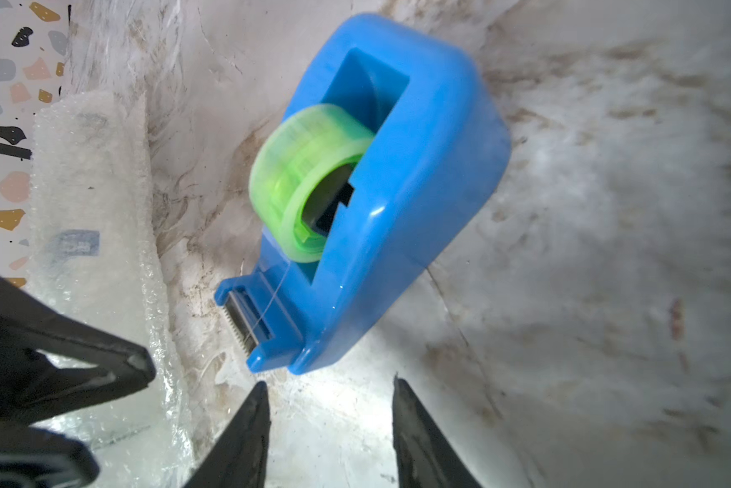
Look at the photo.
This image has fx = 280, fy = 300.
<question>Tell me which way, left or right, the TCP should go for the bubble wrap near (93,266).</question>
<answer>From what I can see, left.</answer>
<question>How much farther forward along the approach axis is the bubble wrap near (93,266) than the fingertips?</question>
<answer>Estimated 11.3 cm.</answer>
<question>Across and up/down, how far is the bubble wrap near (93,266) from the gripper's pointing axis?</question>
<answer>Move the gripper 17.8 cm to the left and 2.4 cm down.</answer>
